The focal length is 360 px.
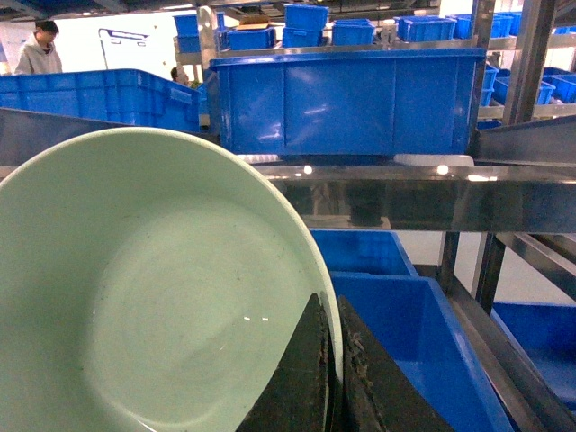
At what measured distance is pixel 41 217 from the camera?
11.2 cm

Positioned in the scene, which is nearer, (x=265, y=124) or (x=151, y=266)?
(x=151, y=266)

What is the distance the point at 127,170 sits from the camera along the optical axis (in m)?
0.11

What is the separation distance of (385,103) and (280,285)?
574 millimetres

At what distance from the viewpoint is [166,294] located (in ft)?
0.43

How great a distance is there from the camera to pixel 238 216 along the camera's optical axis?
12.2cm

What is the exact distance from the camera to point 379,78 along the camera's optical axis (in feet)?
2.00

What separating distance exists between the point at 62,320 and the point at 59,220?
39 mm

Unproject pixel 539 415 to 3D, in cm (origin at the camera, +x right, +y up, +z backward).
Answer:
(38.8, -30.6, -57.3)

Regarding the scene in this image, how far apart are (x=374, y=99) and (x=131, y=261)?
1.887 ft

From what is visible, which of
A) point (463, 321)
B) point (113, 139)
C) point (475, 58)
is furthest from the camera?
point (463, 321)

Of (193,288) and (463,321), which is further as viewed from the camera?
(463,321)

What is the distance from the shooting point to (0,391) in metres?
0.12

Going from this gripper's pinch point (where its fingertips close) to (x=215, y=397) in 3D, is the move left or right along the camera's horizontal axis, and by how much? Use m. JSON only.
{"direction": "left", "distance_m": 0.037}

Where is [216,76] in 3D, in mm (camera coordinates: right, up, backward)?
(-153, 286, -695)

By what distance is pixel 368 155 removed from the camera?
0.69 meters

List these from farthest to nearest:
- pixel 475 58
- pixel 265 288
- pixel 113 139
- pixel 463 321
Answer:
pixel 463 321
pixel 475 58
pixel 265 288
pixel 113 139

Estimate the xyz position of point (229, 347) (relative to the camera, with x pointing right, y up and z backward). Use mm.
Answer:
(-24, -44, -127)

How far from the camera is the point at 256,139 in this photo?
0.68 m

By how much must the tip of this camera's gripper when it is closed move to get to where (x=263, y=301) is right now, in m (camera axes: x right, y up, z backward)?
(-0.020, -0.004, -0.023)

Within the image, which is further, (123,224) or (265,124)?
(265,124)

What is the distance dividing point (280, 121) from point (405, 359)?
507mm

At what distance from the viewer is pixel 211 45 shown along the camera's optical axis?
0.87 meters

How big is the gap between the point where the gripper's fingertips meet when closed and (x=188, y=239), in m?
0.06

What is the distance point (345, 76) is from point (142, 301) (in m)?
0.58

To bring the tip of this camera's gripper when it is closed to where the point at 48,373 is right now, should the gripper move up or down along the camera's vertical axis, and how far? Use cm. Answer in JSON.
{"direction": "down", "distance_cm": 3.0}

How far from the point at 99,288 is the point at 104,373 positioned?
3.1 centimetres
